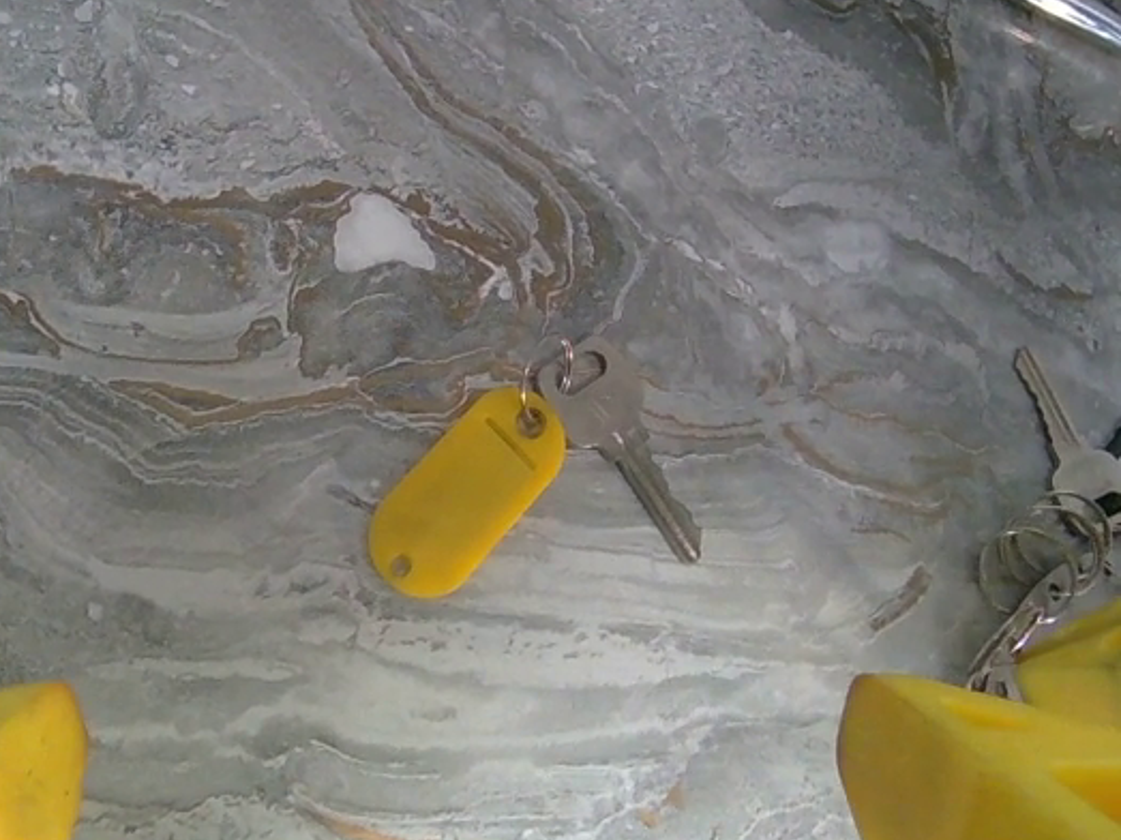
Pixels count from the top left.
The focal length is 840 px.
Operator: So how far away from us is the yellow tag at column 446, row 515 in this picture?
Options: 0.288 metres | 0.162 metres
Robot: 0.162 metres
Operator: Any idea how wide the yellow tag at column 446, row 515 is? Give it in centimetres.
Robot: 2.2 centimetres
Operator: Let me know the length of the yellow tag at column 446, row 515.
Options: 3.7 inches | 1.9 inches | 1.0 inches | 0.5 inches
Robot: 1.9 inches
